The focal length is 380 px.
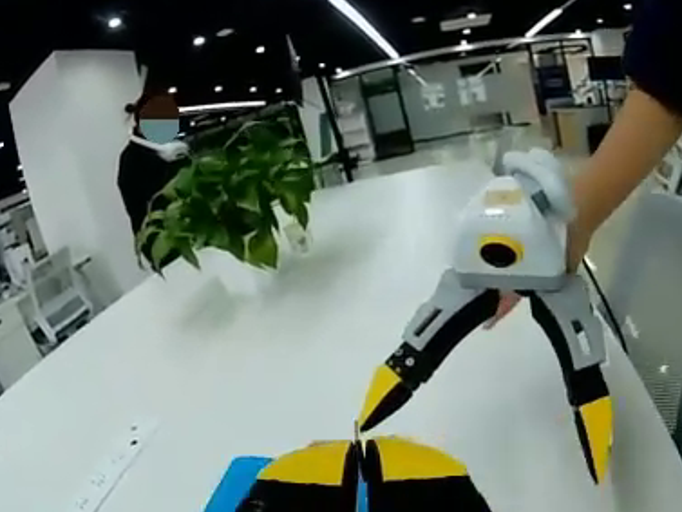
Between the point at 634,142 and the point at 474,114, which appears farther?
the point at 474,114

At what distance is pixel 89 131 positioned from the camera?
8.540 ft

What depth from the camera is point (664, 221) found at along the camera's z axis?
1.042ft

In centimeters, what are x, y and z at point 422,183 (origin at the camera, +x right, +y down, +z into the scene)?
(31.6, -28.4, 144.9)

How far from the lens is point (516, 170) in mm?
221

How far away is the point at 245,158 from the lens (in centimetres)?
73.9

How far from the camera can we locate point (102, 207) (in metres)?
2.662

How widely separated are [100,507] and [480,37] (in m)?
6.592

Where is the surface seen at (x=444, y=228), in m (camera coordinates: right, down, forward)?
(0.240, -0.064, 0.869)

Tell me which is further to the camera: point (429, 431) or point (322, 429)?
point (322, 429)

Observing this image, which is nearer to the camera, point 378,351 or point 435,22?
point 378,351

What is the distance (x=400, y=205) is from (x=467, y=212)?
1003mm

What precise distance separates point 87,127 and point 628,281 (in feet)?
11.572

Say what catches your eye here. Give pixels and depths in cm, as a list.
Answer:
- potted plant [227,194]: 67.4 cm

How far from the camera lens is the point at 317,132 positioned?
2001mm

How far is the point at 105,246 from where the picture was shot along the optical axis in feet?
8.693

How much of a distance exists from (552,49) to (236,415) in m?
6.549

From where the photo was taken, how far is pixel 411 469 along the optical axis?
0.272 ft
